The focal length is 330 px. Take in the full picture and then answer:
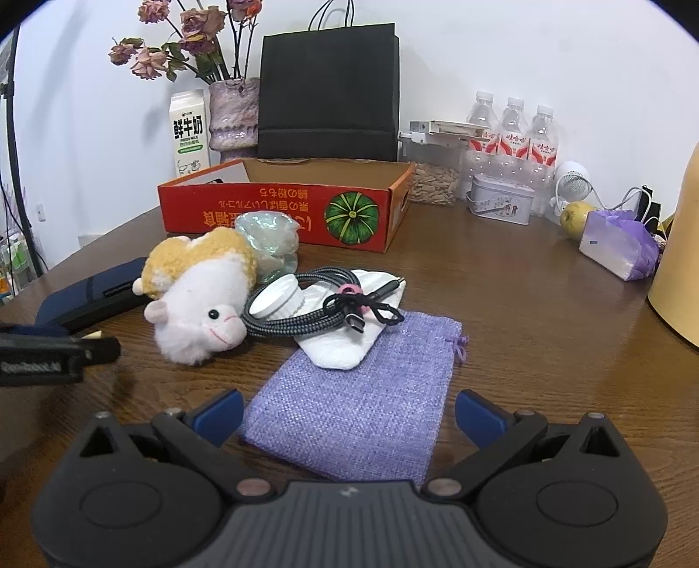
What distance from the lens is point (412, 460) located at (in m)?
0.138

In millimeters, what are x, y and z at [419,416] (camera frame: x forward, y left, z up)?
(158, -35, -52)

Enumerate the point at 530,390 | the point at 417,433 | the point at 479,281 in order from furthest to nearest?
the point at 479,281
the point at 530,390
the point at 417,433

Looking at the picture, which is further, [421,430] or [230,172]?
[230,172]

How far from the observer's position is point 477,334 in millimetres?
227

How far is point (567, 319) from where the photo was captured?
24.8cm

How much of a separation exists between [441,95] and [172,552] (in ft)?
2.252

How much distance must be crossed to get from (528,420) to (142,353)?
0.235 meters

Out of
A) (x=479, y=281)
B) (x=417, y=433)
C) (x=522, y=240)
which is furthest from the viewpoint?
(x=522, y=240)

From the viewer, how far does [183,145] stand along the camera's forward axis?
0.505 metres

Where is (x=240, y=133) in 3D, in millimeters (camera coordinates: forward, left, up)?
(518, 209, 342)

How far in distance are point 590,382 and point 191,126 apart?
2.307 ft

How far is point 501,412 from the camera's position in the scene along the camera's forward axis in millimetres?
97

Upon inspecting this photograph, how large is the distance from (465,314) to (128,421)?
0.826 feet

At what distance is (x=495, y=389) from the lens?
18.3 centimetres

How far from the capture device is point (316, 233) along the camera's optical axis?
13.70 inches

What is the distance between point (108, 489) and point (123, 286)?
0.245 m

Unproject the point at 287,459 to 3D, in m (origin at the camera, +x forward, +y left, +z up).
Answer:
(0.142, 0.030, -0.069)

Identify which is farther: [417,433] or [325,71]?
[325,71]

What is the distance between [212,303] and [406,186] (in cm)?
30.6

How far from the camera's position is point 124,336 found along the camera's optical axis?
21.4 centimetres

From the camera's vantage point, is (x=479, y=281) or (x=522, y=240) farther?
(x=522, y=240)

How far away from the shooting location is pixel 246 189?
337 millimetres
